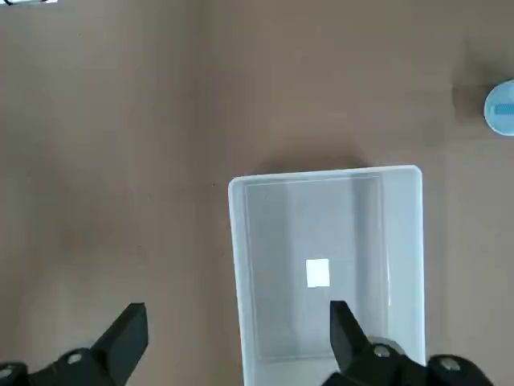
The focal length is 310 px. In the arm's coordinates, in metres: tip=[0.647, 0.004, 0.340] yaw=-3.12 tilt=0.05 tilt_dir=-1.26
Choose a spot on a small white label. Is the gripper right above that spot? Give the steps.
Small white label: pixel (318, 271)
Where the gripper would land: (256, 214)
Offset right in the picture ≈ 0.098 m
Offset up in the picture ≈ -0.091 m
Picture right, in the arm's axes = (cos(yaw), sin(yaw)) = (cos(-3.12), sin(-3.12)) = (-1.000, -0.022)
Picture up, in the arm's axes = (-sin(yaw), cos(yaw)) = (0.022, -1.000)
Move = offset right × picture right + offset up × picture up = 0.098 × (-1.000, -0.022) + (-0.091) × (0.022, -1.000) = (-0.100, 0.089) m
New position = tip + move = (0.647, 0.004) + (-0.100, 0.089) = (0.547, 0.093) m
Distance to move = √((-0.100)² + 0.089²) = 0.134 m
Lined up (within 0.02 m)? 0.134 ≥ 0.02, so no
